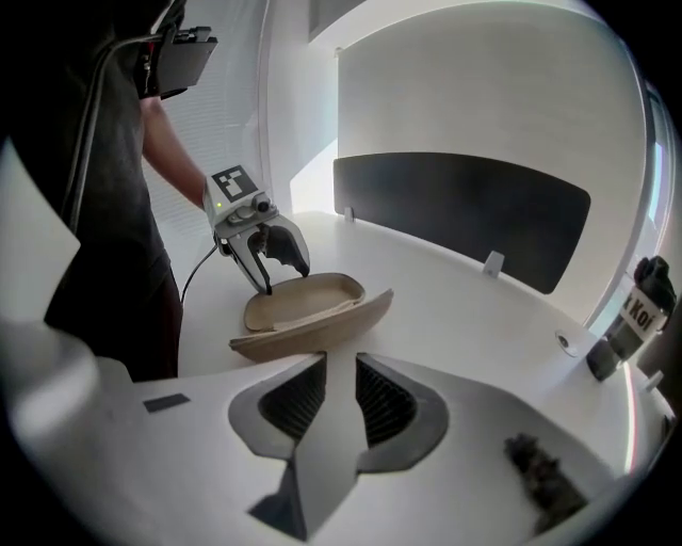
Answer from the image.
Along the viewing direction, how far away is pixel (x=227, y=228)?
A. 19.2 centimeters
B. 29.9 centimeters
A. 19.2 centimeters

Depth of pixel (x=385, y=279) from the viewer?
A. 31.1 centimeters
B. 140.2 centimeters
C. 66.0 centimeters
A. 31.1 centimeters

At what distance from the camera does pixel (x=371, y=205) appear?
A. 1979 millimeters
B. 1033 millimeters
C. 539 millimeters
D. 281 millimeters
C. 539 millimeters

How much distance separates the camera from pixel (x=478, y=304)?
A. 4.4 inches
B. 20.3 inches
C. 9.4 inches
C. 9.4 inches

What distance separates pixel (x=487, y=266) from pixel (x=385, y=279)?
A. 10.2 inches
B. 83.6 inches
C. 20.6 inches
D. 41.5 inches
A. 10.2 inches

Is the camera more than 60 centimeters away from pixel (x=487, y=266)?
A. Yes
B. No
B. No

